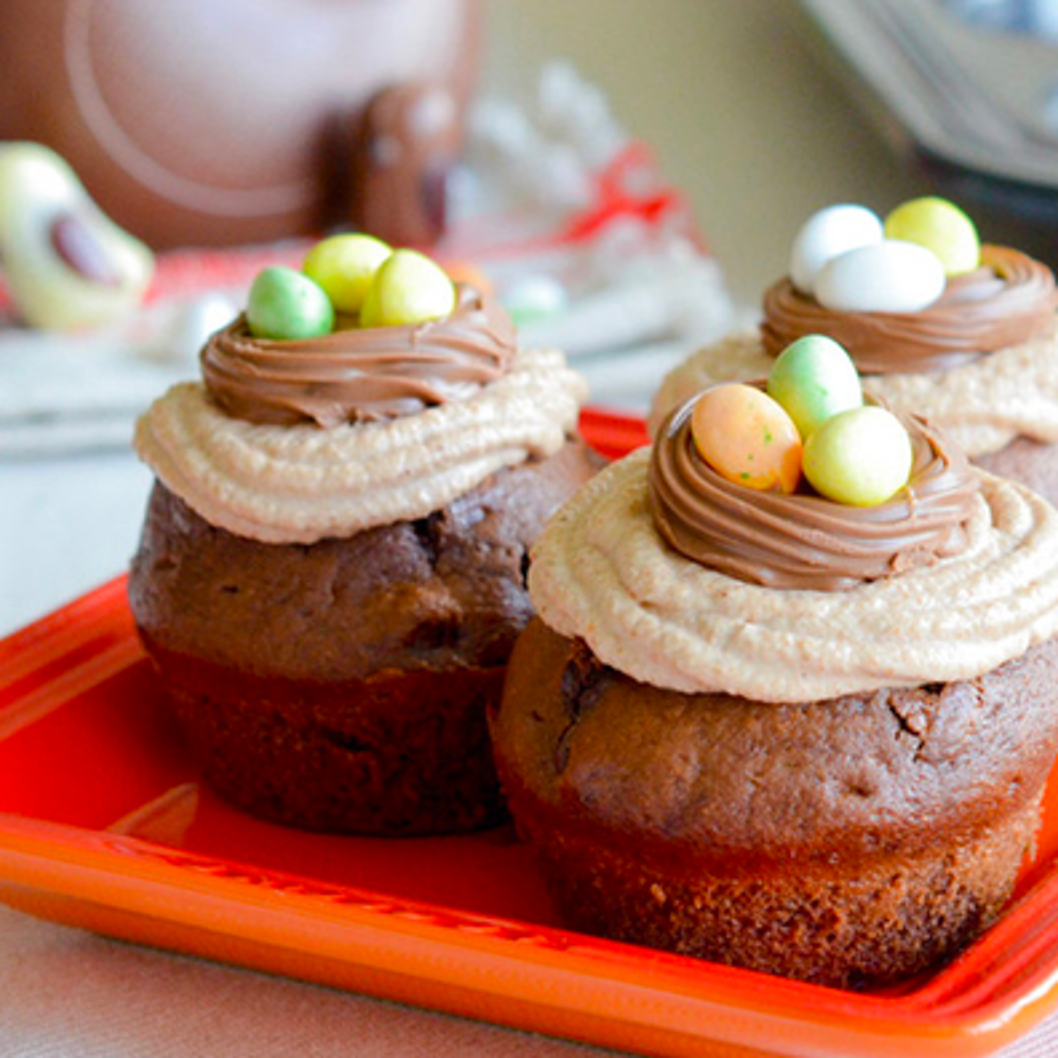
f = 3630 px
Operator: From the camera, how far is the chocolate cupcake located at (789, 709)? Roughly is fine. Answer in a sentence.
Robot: The chocolate cupcake located at (789, 709) lies at roughly 45 cm from the camera.
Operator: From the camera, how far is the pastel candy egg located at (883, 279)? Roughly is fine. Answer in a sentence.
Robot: The pastel candy egg located at (883, 279) lies at roughly 50 cm from the camera.
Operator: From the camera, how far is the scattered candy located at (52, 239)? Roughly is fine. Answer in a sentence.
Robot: The scattered candy located at (52, 239) lies at roughly 66 cm from the camera.
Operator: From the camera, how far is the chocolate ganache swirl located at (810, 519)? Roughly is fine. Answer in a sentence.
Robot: The chocolate ganache swirl located at (810, 519) lies at roughly 45 cm from the camera.
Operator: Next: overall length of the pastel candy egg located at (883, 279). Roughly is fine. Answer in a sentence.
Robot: The longest side of the pastel candy egg located at (883, 279) is approximately 2 cm.
